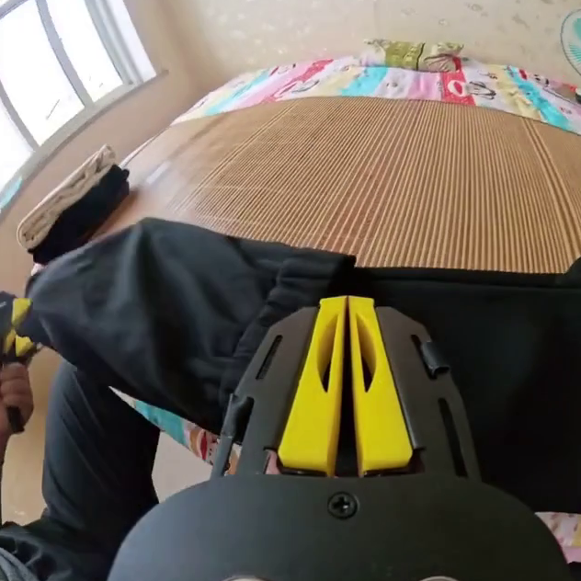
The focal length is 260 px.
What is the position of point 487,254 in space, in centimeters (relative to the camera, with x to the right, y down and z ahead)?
(20.8, -4.3, 22.2)

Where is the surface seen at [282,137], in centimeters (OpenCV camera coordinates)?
(-2.8, -33.1, 51.4)

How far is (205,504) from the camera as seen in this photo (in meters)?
0.044

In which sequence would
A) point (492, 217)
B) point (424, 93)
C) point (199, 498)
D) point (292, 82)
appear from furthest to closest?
point (292, 82)
point (424, 93)
point (492, 217)
point (199, 498)

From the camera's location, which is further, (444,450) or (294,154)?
(294,154)

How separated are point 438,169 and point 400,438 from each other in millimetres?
391

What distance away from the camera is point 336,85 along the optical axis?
69.2 centimetres

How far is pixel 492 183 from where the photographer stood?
0.900 ft

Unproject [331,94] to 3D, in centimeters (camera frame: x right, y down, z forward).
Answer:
(9.3, -58.1, 63.7)

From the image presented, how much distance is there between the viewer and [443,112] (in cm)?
43.1

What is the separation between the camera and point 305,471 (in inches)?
2.18

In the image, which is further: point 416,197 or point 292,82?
point 292,82

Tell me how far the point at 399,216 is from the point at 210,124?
0.763 metres

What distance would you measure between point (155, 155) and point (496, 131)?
95.1 centimetres

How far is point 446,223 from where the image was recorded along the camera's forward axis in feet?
0.852

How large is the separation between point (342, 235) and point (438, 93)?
635mm

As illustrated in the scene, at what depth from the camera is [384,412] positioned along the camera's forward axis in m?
0.064

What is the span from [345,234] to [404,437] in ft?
0.866

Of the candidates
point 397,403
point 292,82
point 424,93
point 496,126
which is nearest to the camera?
point 397,403

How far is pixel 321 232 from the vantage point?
31.1 cm

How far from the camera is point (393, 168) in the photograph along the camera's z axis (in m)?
0.346

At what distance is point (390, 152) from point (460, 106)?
325 millimetres

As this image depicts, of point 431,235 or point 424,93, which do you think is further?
point 424,93
